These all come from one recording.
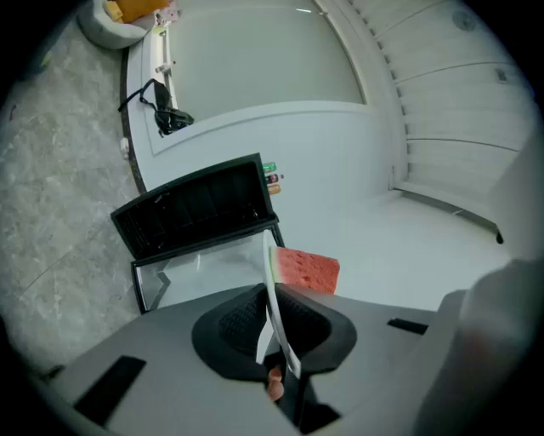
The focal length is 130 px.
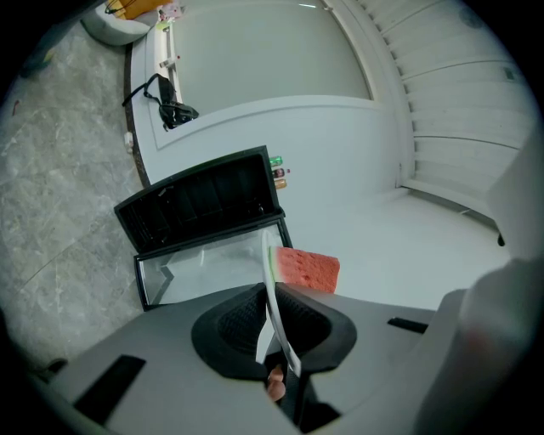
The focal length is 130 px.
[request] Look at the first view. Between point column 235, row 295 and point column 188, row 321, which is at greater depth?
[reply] point column 235, row 295
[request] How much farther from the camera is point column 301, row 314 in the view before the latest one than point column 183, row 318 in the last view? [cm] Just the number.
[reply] 2.4
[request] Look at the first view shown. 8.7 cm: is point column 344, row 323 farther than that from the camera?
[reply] No
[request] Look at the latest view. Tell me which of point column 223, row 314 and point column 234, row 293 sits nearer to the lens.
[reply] point column 223, row 314
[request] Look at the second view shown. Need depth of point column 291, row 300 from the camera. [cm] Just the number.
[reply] 7.9
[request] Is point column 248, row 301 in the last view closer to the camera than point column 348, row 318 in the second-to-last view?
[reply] No
